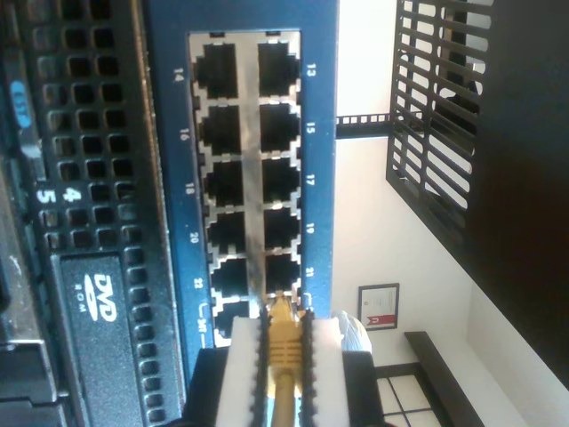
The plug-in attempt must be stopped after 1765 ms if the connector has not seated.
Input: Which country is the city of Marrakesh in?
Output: Marrakesh is in Morocco.
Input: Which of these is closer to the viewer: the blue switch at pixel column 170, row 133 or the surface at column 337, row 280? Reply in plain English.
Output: Pretty sure it's the blue switch at pixel column 170, row 133.
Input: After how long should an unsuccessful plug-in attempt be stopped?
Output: It should be stopped after 1765 ms.
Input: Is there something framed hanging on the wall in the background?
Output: Yes, there is.
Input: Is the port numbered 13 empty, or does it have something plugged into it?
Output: The port numbered 13 is empty.
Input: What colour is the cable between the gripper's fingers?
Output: Yellow-orange
